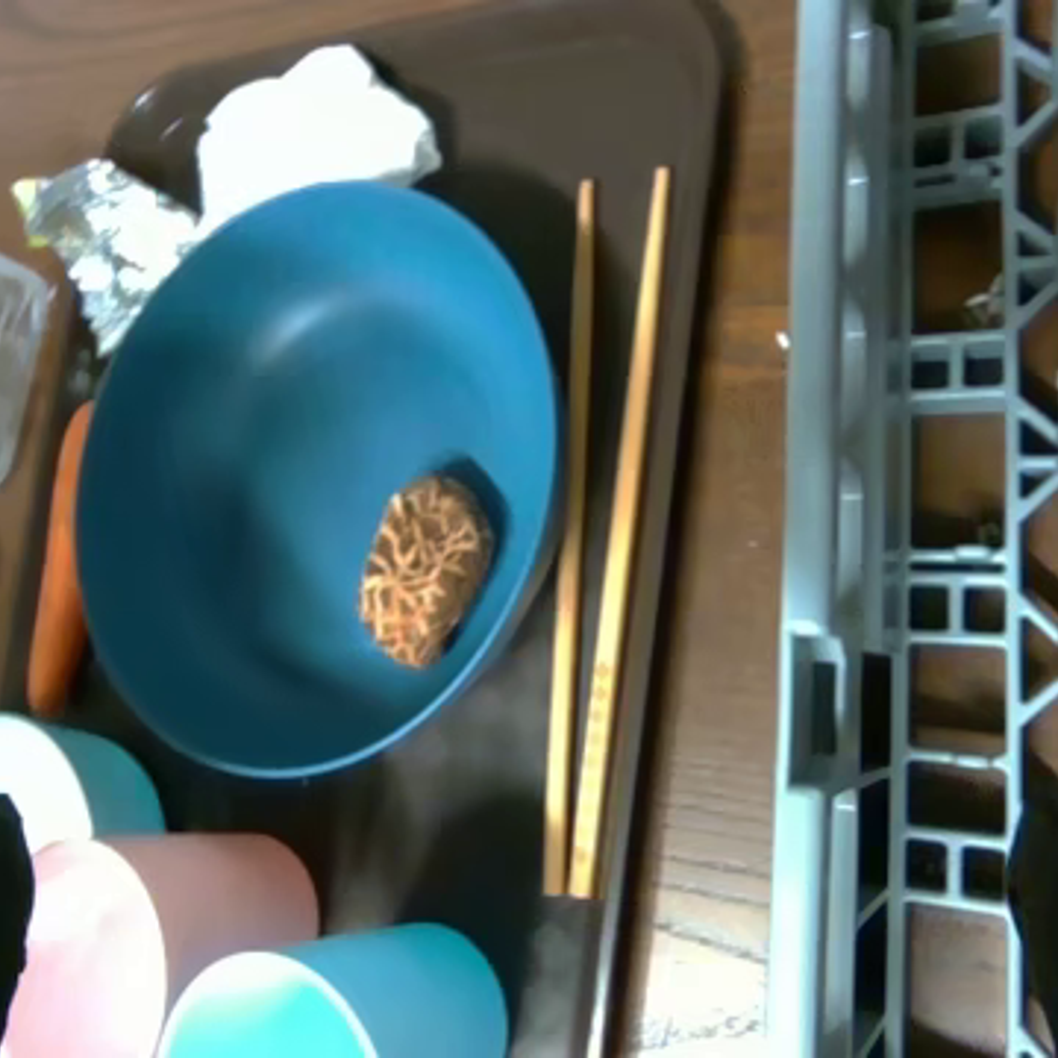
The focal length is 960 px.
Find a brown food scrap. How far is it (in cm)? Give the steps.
Position in the image: (433, 548)
Endpoints: (391, 653), (457, 486)
Size in pixels = sqrt((457 - 391)^2 + (653 - 486)^2) = 180 px
True size ≈ 6.0 cm
Distance from the camera = focal length * true size / size in pixels = 960 * 6.0 / 180 = 32.0 cm
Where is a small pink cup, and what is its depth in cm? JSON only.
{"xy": [154, 906], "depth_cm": 27.1}
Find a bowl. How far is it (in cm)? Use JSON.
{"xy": [330, 371], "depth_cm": 37.5}
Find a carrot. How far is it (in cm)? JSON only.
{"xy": [48, 642], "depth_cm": 40.5}
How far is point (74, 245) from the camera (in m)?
0.417
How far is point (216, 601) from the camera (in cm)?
37.7
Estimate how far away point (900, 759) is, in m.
0.255
